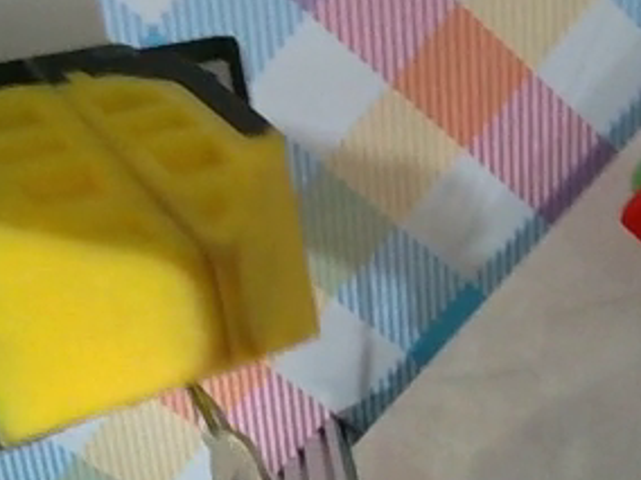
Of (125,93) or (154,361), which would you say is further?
(125,93)

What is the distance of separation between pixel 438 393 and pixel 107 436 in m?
0.317

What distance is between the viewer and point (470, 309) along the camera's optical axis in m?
0.807

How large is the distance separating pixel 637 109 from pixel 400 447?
1.179 ft

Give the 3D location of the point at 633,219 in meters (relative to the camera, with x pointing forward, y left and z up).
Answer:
(0.563, -0.202, 0.013)

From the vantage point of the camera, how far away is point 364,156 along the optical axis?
75.4cm

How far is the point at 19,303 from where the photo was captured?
111 millimetres

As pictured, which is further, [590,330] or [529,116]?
[529,116]

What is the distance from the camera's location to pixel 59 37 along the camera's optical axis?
175mm

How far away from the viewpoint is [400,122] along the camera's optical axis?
2.457 feet

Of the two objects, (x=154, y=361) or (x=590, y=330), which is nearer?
(x=154, y=361)

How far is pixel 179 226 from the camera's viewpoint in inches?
4.38

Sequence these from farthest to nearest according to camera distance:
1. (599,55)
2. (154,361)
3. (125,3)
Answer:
(599,55) > (125,3) > (154,361)

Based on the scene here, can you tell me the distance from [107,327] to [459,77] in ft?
2.184

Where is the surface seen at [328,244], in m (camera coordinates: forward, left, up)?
(0.775, -0.008, -0.004)

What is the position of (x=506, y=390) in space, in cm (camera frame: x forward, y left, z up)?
(61.4, -13.1, -10.6)

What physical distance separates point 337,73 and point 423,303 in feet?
0.726

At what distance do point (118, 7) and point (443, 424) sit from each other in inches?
15.97

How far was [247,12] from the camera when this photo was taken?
71.0 centimetres

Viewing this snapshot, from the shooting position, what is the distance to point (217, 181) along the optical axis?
12.1 cm

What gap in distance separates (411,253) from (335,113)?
0.469 feet

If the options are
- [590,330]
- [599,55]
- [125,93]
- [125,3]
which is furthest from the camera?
[599,55]

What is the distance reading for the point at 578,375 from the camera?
0.555 metres
